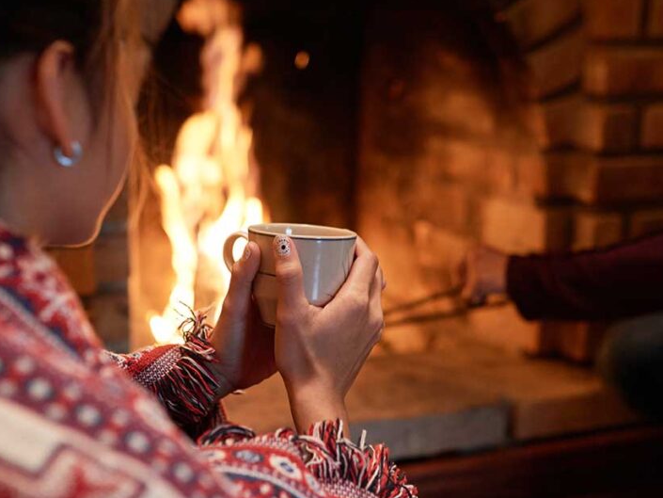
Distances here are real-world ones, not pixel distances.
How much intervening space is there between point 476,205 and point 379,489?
1262mm

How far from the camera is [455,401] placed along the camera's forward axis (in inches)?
64.1

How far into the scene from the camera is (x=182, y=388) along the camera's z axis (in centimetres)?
84

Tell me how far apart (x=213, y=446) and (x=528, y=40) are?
1149 mm

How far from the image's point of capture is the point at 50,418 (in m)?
0.49

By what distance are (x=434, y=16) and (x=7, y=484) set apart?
155cm

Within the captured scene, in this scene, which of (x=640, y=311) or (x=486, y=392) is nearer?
(x=640, y=311)

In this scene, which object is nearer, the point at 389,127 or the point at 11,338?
the point at 11,338

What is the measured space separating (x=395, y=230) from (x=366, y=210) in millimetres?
92

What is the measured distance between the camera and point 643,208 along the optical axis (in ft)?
5.54

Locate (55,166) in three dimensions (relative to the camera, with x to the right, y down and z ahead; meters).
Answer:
(-0.18, -0.05, 0.61)

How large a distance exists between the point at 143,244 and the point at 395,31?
0.70m

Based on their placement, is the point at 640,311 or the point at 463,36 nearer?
the point at 640,311

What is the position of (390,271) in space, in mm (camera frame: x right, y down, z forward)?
(139, 53, 2164)

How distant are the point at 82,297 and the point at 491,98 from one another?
2.86ft

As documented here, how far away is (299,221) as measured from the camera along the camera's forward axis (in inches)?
82.0

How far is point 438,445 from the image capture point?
1612mm

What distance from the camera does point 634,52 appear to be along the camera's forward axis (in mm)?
1598

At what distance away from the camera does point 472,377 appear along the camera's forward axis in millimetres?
1723

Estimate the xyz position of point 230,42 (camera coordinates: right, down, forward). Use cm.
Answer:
(-19, -40, 177)

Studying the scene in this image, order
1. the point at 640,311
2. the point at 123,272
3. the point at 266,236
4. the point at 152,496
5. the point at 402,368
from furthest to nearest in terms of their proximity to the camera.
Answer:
the point at 402,368, the point at 123,272, the point at 640,311, the point at 266,236, the point at 152,496

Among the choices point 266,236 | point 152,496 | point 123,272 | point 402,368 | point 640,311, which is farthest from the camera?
point 402,368

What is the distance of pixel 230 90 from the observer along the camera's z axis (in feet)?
5.91
